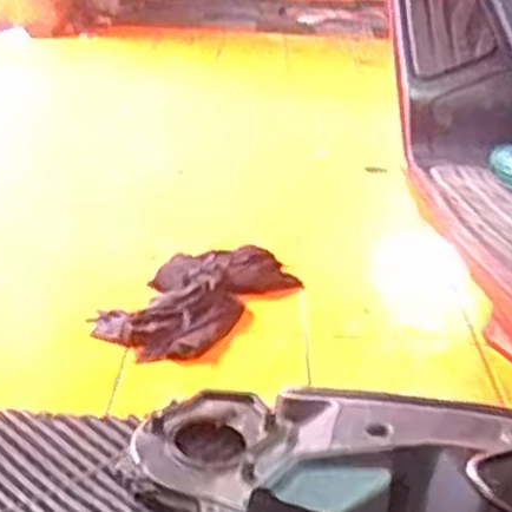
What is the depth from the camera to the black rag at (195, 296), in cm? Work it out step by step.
Opposite edges: (135, 360), (275, 257)
True size across the view ≈ 21.2 cm
Apparent size = sqrt((275 - 135)^2 + (360 - 257)^2) = 174 px
Focal length ≈ 910 px
Depth = focal length * true size / apparent size = 910 * 21.2 / 174 = 110.9 cm
